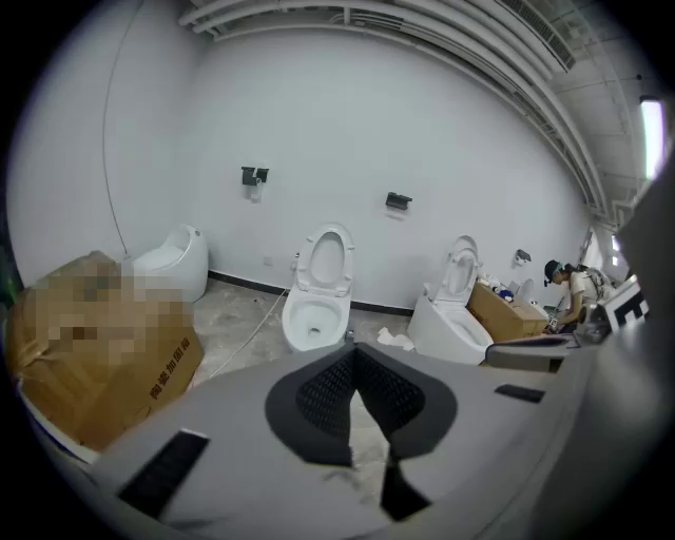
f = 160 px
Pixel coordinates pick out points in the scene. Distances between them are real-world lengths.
Pixel <341, 251> and pixel <226, 236> are 1102 millimeters apart.
Measured from the camera, pixel <341, 251> is 983 millimeters away.
In this image, pixel <286, 271> is behind pixel <349, 150> by roughly 358 millimeters.
Of pixel <417, 154> and pixel <226, 236>, the more distant from the viewpoint is pixel <226, 236>.
The z-distance from the camera to pixel <209, 206> is 1103 millimeters.
